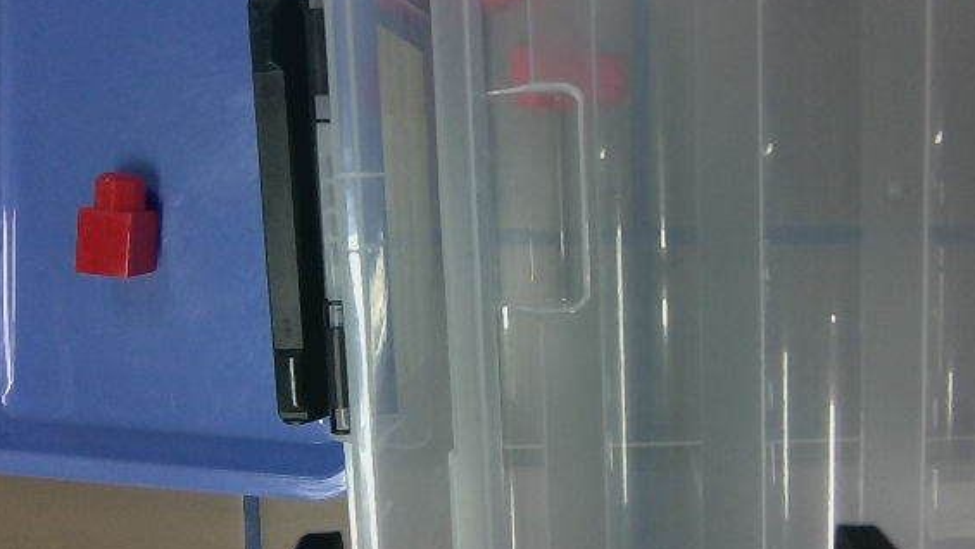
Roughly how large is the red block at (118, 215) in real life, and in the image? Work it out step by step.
Physical span ≈ 5.9 cm
Edge pixels: (118, 173), (118, 277)
Span in the image = 277 - 173 = 104 px
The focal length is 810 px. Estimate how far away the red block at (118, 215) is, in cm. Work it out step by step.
Depth = focal length · physical span / span in the image = 810 · 5.9 / 104 = 46.0 cm
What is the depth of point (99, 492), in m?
0.486
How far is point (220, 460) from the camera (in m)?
0.470
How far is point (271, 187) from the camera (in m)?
0.322
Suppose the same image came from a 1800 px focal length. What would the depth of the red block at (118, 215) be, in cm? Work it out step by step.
Depth = focal length · physical span / span in the image = 1800 · 5.9 / 104 = 102.1 cm
